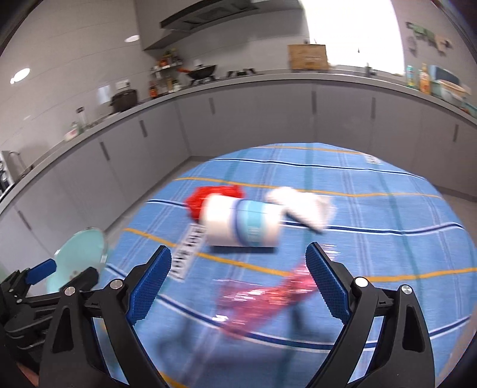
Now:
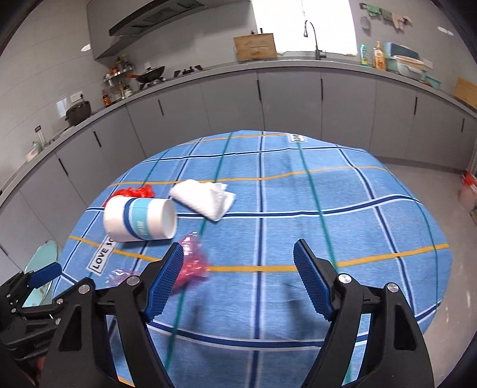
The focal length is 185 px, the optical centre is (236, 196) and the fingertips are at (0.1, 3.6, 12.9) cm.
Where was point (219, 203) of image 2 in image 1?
[328, 215]
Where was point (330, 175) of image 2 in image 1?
[406, 199]
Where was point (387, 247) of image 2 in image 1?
[447, 265]
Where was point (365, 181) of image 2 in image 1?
[431, 208]
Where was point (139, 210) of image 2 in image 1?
[255, 215]
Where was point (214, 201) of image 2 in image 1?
[321, 212]
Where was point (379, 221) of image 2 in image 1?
[442, 243]
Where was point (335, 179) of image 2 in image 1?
[411, 204]
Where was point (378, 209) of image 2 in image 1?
[441, 234]
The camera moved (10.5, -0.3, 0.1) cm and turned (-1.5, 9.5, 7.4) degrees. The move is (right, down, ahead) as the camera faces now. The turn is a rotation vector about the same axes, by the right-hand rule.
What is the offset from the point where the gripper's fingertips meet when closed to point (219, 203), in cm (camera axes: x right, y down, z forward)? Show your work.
Match in image 1: (328, 215)
Lens distortion: too large to triangulate
Depth by eye ≈ 23.5 cm
Right of the camera = (x - centre x) * depth / focal length = (219 - 236) * 23.5 / 185 = -2.2 cm
Down from the camera = (y - centre y) * depth / focal length = (203 - 196) * 23.5 / 185 = 0.9 cm
Offset = (right, down, depth) - fingertips = (-2.2, 0.9, 23.5) - (0.1, 3.6, 12.9) = (-2.3, -2.7, 10.6) cm
Between the fingers? no
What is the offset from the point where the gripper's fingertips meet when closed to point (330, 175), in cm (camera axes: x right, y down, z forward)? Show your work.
Match in image 1: (406, 199)
Lens distortion: too large to triangulate
Depth by eye ≈ 25.6 cm
Right of the camera ≈ 14.4 cm
Down from the camera ≈ -3.3 cm
Offset = (right, down, depth) - fingertips = (14.4, -3.3, 25.6) - (0.1, 3.6, 12.9) = (14.3, -6.9, 12.7) cm
Between the fingers? no
